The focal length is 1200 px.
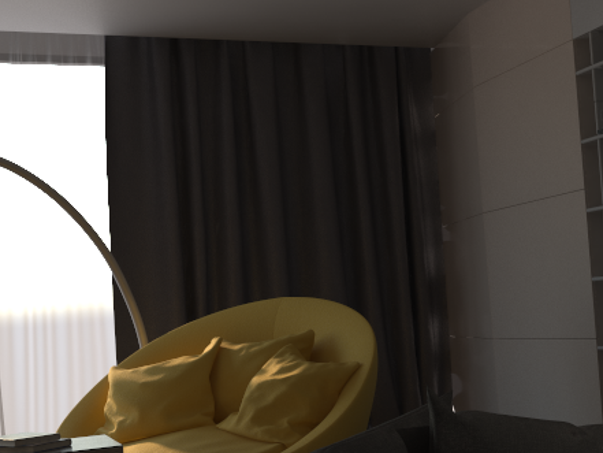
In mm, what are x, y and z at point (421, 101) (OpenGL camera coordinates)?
(763, 789, -7649)

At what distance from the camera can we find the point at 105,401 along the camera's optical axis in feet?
18.7

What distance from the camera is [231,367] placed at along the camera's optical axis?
17.7 feet

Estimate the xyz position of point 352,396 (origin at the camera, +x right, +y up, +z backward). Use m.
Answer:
(0.20, -0.68, -4.86)

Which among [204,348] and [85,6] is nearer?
[204,348]

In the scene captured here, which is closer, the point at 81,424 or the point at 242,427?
the point at 242,427

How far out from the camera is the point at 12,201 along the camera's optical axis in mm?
7099

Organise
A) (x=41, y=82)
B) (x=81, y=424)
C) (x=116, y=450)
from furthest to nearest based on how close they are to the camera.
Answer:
(x=41, y=82) → (x=81, y=424) → (x=116, y=450)

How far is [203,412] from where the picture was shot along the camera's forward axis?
209 inches

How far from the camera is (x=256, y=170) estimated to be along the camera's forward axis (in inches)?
285

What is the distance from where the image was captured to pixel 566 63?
18.3 feet

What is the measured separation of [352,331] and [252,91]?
2330mm

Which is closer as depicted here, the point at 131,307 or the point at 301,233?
the point at 131,307

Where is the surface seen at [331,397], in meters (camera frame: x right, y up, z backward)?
(0.12, -0.71, -5.01)

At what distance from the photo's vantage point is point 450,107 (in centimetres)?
720

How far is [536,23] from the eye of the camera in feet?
19.2

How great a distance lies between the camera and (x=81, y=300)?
23.6 feet

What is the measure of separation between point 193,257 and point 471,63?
6.31 ft

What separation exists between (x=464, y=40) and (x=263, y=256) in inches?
68.1

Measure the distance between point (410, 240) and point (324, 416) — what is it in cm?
272

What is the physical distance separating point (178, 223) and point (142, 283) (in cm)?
39

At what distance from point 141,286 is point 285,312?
4.83 feet

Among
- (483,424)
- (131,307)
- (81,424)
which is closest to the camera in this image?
(483,424)
